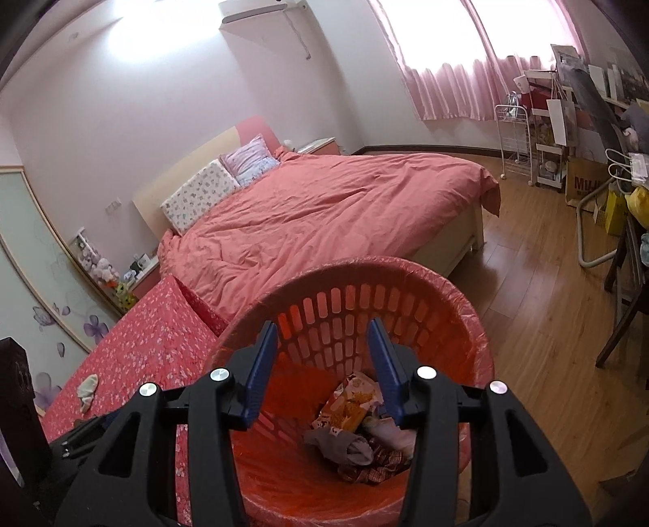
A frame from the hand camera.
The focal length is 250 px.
[request] Of the orange bin at pixel (458,324) and the surface at (310,232), which is a longer way from the camera?
[A] the orange bin at pixel (458,324)
[B] the surface at (310,232)
[reply] [B]
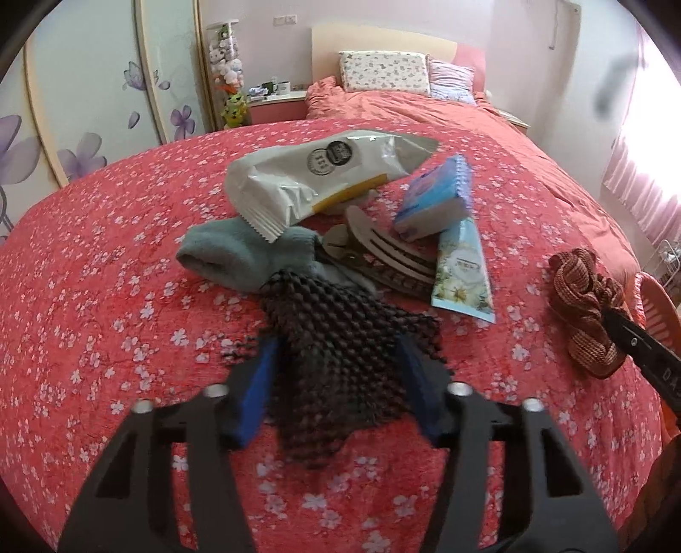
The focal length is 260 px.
[request] Of the surface at (308,334) and the blue tissue pack at pixel (439,200), which is a longer way from the camera?
[A] the blue tissue pack at pixel (439,200)
[B] the surface at (308,334)
[reply] [A]
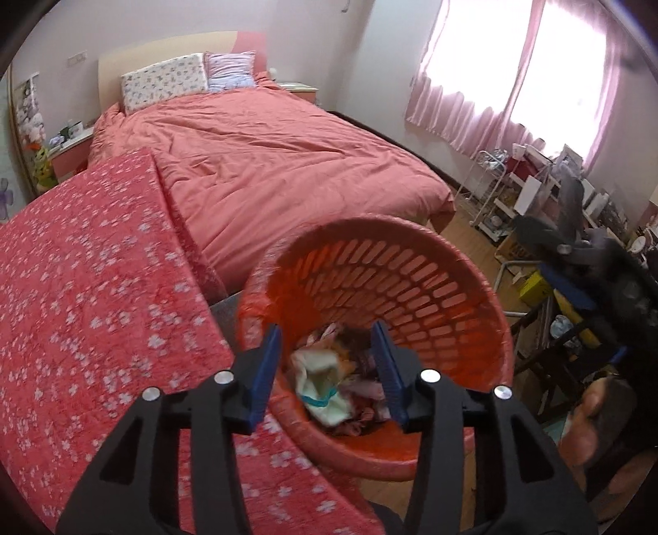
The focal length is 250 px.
[request] Of the orange slotted basket at pixel (411,288) and the surface at (230,393), which is a longer way from the camera?
[A] the surface at (230,393)
[B] the orange slotted basket at pixel (411,288)
[reply] [B]
